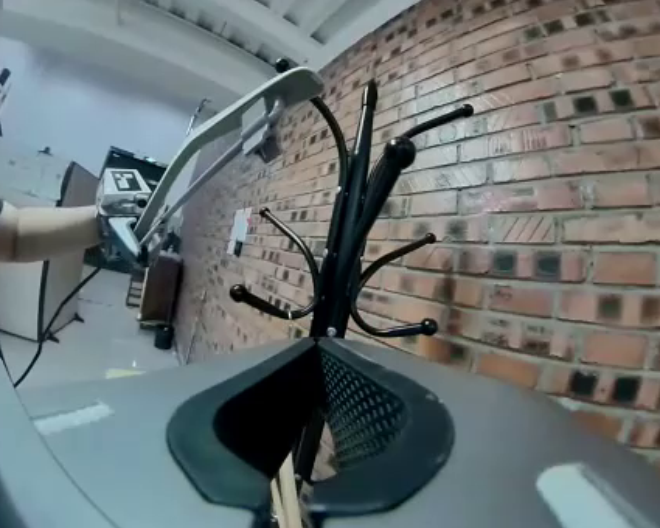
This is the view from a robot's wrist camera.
Of the surface at (208, 235) and the surface at (500, 126), which lies nearer to the camera?
Answer:
the surface at (500, 126)
Of the surface at (475, 270) and the surface at (274, 323), which lies nearer to the camera?
Answer:
the surface at (475, 270)
Of the surface at (302, 350) and the surface at (210, 280), which lies nearer to the camera?
Answer:
the surface at (302, 350)
